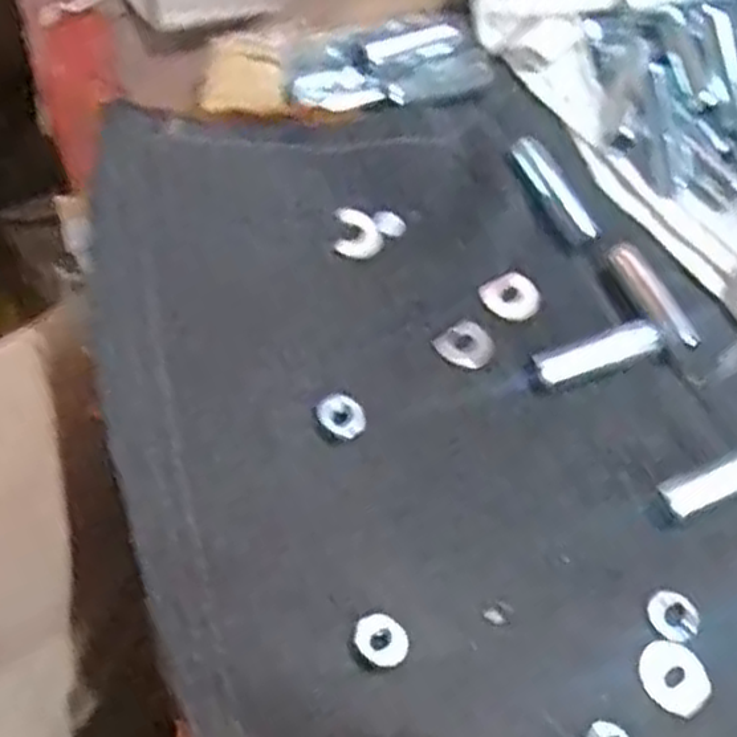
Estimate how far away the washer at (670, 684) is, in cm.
27.9
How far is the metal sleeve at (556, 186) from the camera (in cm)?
34.6
